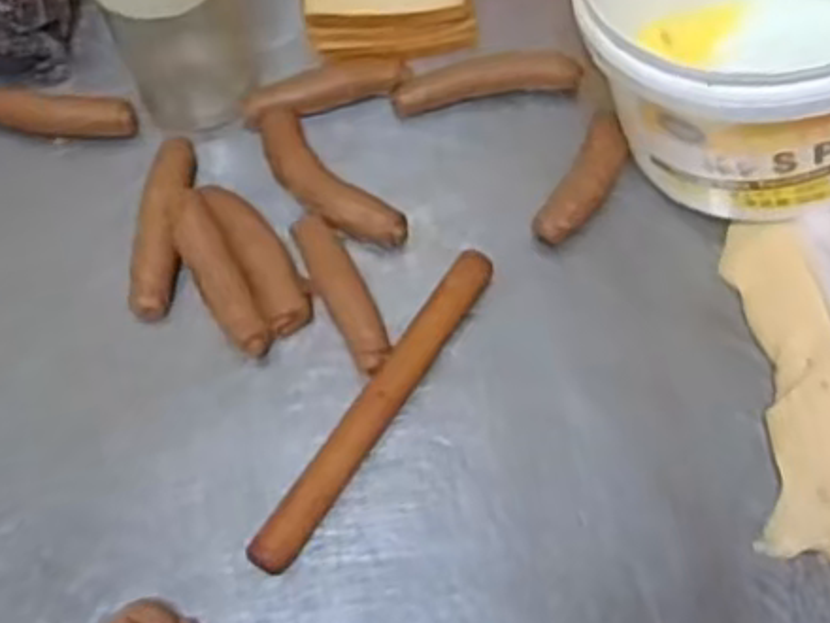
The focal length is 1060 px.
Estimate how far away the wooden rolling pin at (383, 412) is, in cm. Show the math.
Opposite edges: (485, 258), (259, 569)
Actual span ≈ 24.4 cm
Span in pixels = √((485 - 259)² + (569 - 258)²) = 384 px
Distance = focal length × actual span / span in pixels = 1060 × 24.4 / 384 = 67.4 cm
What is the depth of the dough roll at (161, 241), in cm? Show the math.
Opposite edges: (178, 137), (145, 322)
Actual span ≈ 12.9 cm
Span in pixels = √((178 - 145)² + (322 - 137)²) = 188 px
Distance = focal length × actual span / span in pixels = 1060 × 12.9 / 188 = 72.7 cm
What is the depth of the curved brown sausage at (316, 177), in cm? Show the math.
Opposite edges: (259, 115), (401, 248)
Actual span ≈ 13.7 cm
Span in pixels = √((401 - 259)² + (248 - 115)²) = 195 px
Distance = focal length × actual span / span in pixels = 1060 × 13.7 / 195 = 74.5 cm
